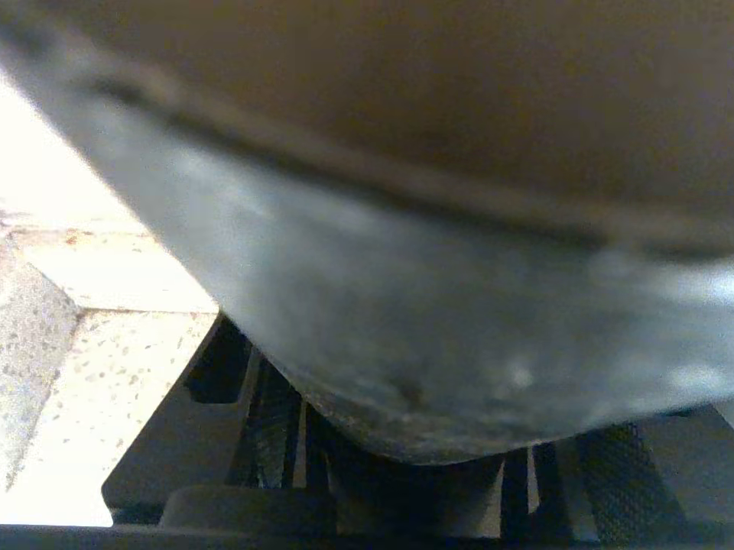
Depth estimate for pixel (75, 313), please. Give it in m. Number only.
0.220

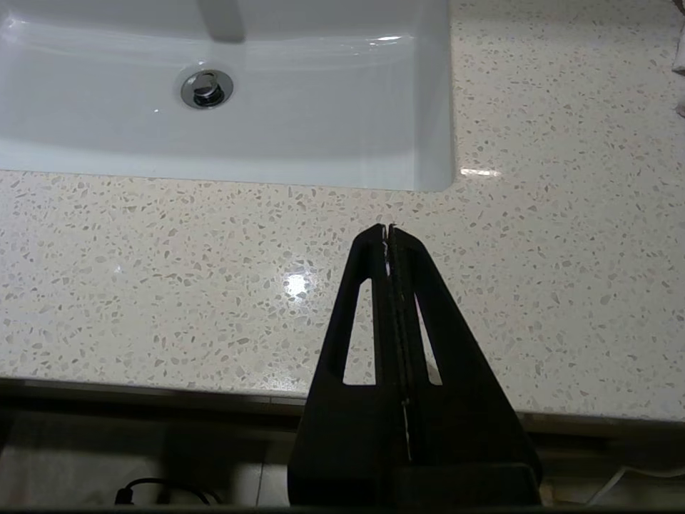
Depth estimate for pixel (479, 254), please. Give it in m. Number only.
0.230

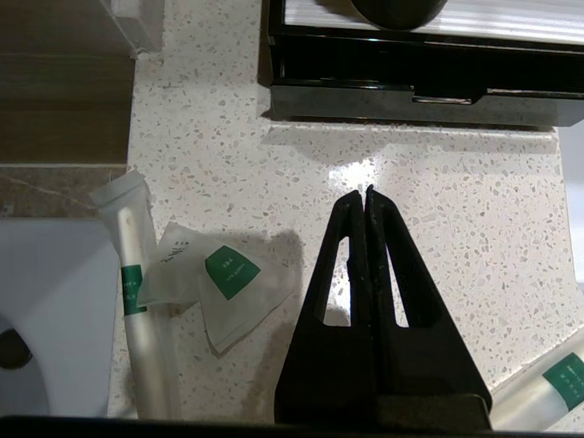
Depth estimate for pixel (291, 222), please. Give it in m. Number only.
0.273

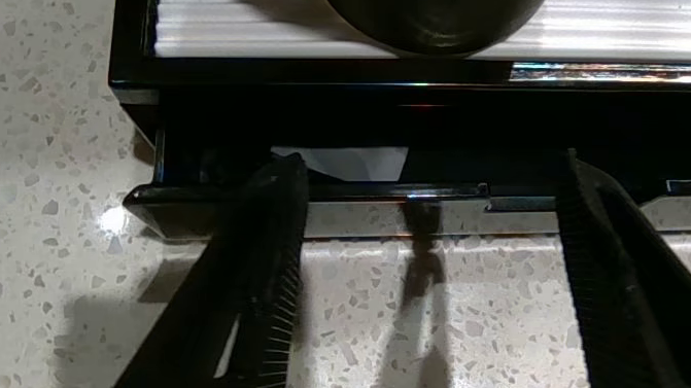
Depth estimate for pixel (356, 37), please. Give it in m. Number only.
0.157

